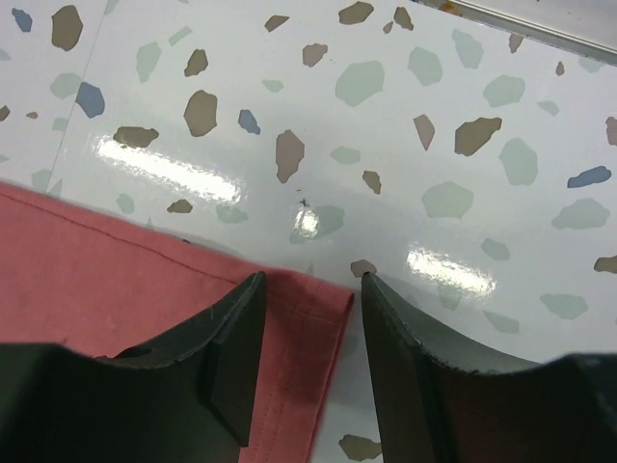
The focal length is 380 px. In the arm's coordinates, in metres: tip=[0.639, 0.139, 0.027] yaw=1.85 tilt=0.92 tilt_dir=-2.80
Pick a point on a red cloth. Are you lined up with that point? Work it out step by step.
Red cloth: at (94, 284)
Where the gripper would land if it went straight down: (313, 282)
Offset right in the image ≈ -0.094 m
Offset up in the image ≈ -0.002 m
Image right, in the arm's axes = (cos(yaw), sin(yaw)) = (cos(1.85), sin(1.85)) = (-0.276, 0.961)
Image up, in the arm's axes = (-sin(yaw), cos(yaw)) = (-0.961, -0.276)
Move = offset right × image right + offset up × image up = -0.094 × (-0.276, 0.961) + (-0.002) × (-0.961, -0.276) = (0.028, -0.090) m
New position = tip + move = (0.639, 0.139) + (0.028, -0.090) = (0.667, 0.049) m
Distance to move = √(0.028² + (-0.090)²) = 0.094 m
Lined up (within 0.02 m)? 0.094 ≥ 0.02, so no
